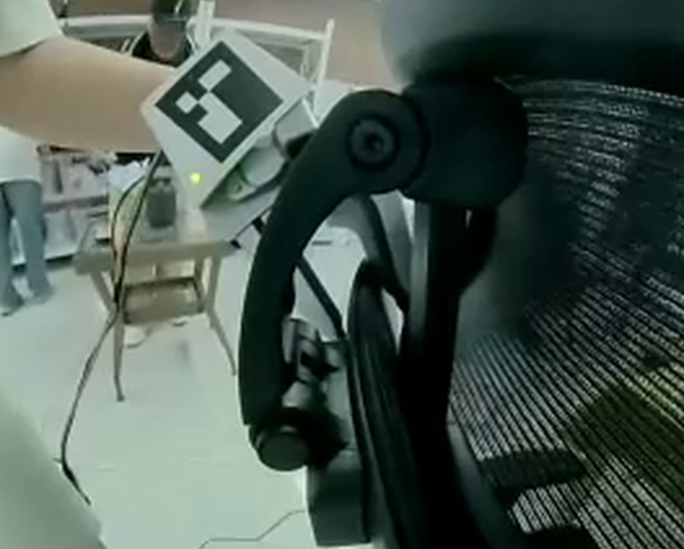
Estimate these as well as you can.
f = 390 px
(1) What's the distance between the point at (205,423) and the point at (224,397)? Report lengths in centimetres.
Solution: 18.0 centimetres
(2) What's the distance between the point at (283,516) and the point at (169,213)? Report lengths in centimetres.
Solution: 140.1 centimetres
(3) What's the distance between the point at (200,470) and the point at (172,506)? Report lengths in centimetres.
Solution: 18.5 centimetres
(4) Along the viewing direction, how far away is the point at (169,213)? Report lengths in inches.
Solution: 74.9 inches
